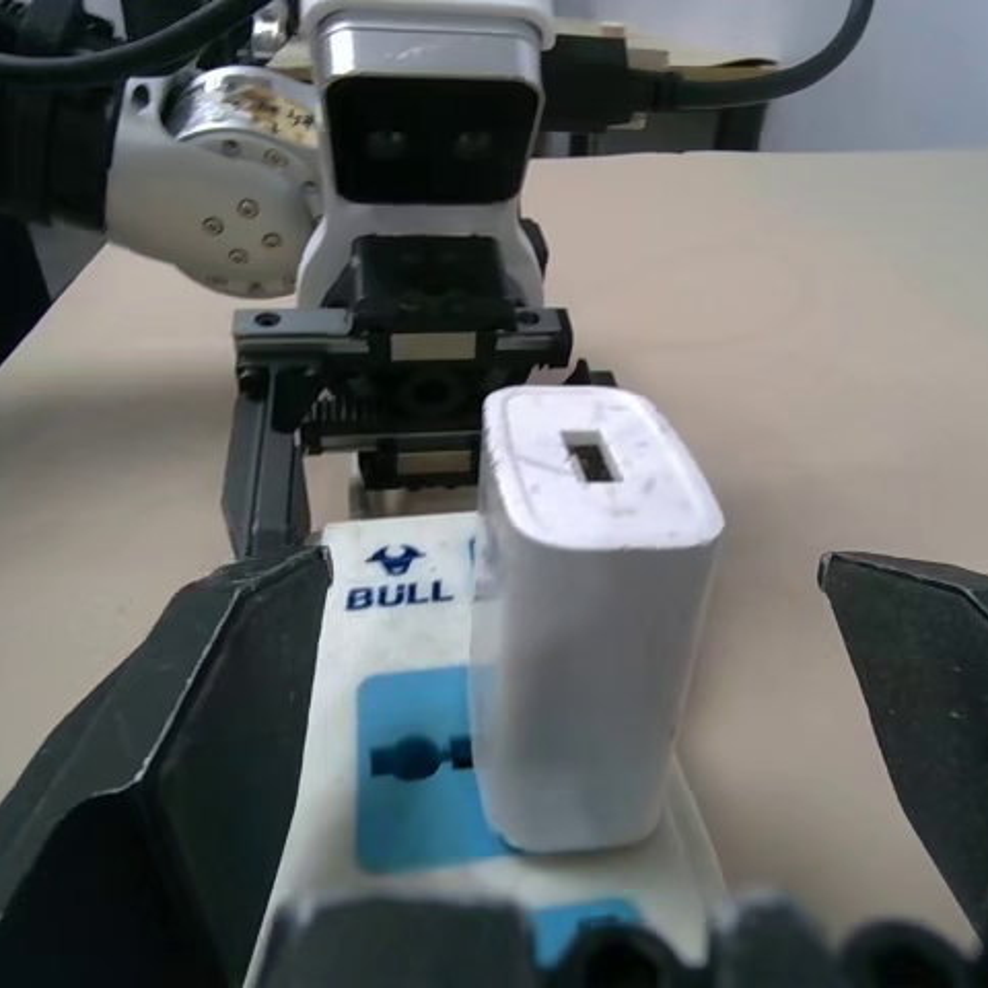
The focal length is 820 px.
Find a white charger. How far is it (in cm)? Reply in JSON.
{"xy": [591, 620], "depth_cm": 9.1}
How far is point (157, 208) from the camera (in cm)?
23.9
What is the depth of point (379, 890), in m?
0.105
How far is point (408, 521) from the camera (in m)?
0.163
